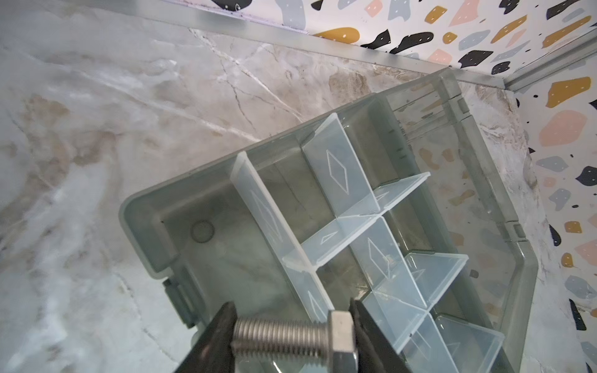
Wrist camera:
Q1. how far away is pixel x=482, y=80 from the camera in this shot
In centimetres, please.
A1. 37.7 cm

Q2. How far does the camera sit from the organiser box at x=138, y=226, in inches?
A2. 3.9 in

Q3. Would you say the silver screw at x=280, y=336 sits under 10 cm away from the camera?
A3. yes

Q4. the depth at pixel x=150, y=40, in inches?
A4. 6.2 in

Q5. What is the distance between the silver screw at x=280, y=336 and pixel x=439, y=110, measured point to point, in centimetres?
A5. 33.1 cm

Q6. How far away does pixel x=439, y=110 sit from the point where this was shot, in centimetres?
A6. 28.8 cm

